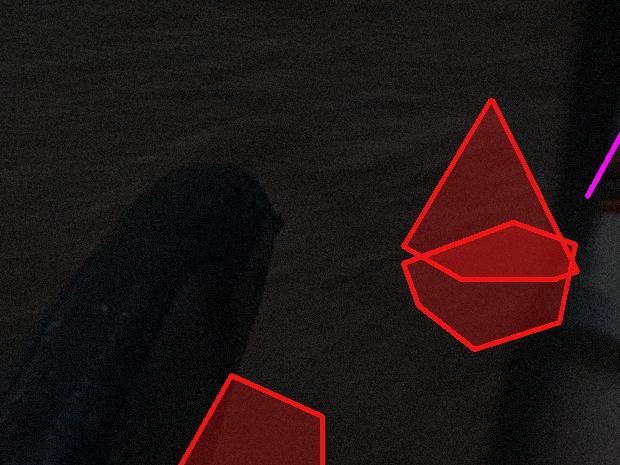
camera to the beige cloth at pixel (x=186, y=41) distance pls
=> About 254 mm
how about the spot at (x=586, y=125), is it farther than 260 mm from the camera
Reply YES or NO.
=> YES
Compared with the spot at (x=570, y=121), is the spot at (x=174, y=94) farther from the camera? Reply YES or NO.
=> NO
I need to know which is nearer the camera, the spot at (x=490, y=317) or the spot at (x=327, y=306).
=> The spot at (x=327, y=306)
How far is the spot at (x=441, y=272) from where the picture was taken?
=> About 366 mm
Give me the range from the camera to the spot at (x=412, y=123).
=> About 327 mm
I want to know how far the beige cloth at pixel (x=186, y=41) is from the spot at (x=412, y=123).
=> About 109 mm
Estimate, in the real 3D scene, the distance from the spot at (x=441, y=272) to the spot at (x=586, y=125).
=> About 140 mm
